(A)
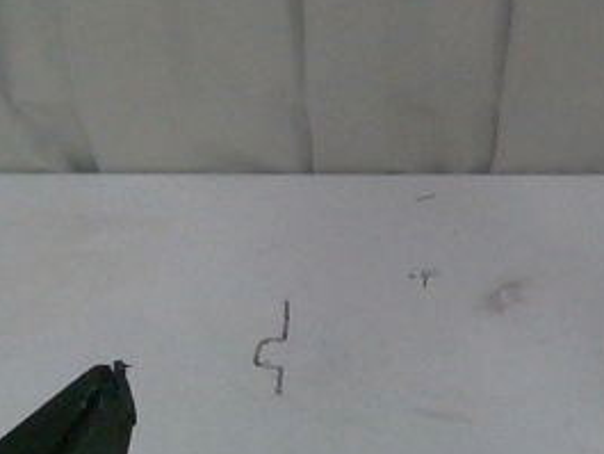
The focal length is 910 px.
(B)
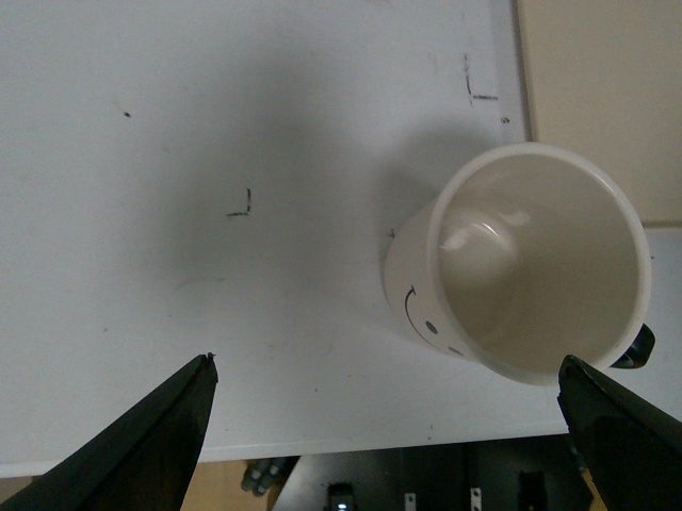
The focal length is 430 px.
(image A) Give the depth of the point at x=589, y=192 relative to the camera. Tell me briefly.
57.2 centimeters, roughly.
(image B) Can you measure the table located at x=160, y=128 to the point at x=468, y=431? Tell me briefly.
About 23.6 centimeters.
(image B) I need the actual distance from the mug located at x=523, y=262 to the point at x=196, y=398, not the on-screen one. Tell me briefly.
Approximately 20.5 centimeters.
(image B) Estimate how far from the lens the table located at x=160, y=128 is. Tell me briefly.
22.9 centimeters.
